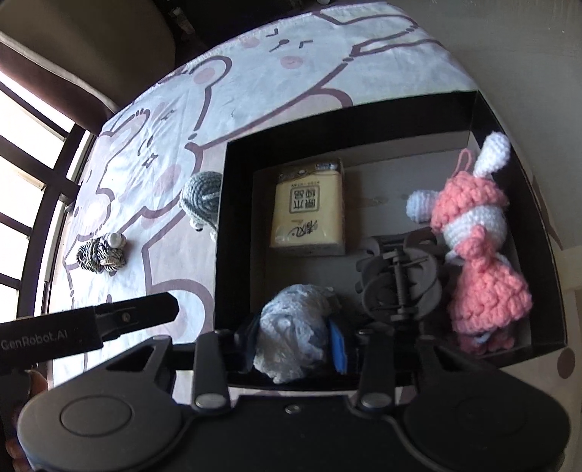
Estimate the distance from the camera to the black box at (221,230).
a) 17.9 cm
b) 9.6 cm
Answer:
a)
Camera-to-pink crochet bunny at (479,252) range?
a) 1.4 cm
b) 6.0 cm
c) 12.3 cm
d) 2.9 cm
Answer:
c)
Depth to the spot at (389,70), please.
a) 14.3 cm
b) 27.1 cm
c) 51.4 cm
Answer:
b)
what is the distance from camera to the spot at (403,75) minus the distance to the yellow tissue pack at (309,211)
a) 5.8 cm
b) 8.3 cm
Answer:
a)
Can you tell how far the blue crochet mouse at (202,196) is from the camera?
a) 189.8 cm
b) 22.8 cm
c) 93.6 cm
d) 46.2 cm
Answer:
b)
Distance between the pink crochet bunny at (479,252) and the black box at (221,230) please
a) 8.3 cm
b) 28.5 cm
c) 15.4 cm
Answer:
c)
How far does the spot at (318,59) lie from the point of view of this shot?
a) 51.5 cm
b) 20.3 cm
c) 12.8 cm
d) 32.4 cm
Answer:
d)
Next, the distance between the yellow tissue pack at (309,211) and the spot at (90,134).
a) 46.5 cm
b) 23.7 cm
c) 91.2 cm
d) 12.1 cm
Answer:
c)
